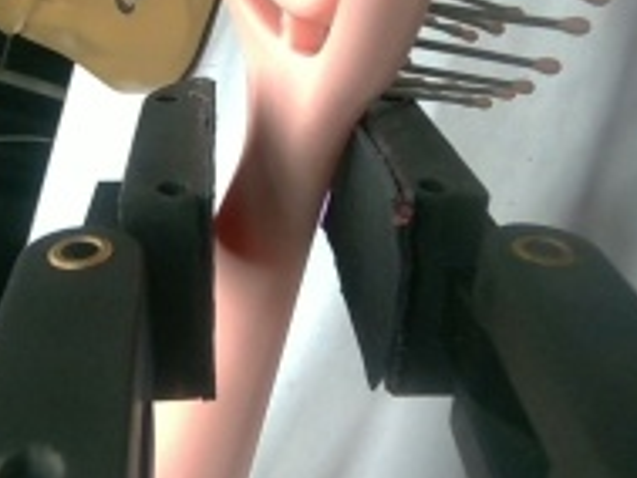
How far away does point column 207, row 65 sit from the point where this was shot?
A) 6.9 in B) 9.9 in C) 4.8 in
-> B) 9.9 in
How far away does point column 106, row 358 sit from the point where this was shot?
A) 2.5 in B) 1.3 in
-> A) 2.5 in
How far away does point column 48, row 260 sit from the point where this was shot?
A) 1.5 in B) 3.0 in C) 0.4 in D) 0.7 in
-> B) 3.0 in
